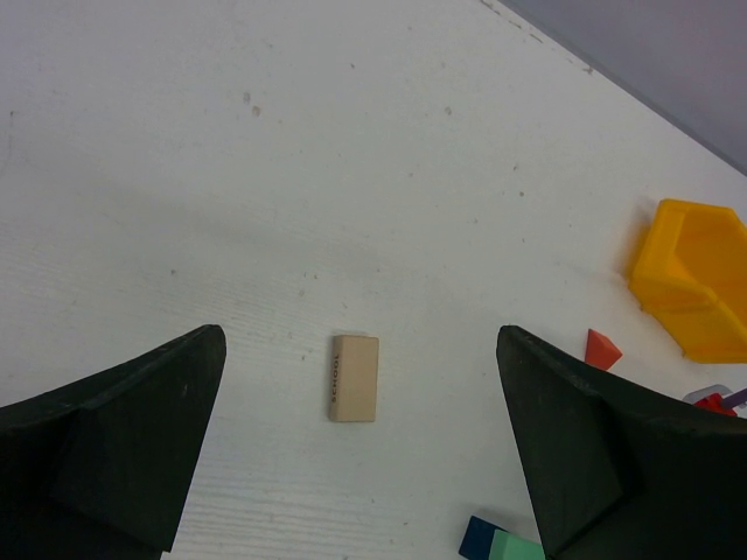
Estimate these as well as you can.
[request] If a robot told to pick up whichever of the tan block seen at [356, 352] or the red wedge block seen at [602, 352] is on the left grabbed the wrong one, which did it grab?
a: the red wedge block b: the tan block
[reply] a: the red wedge block
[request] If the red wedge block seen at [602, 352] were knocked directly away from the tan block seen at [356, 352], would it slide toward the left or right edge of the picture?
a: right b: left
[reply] a: right
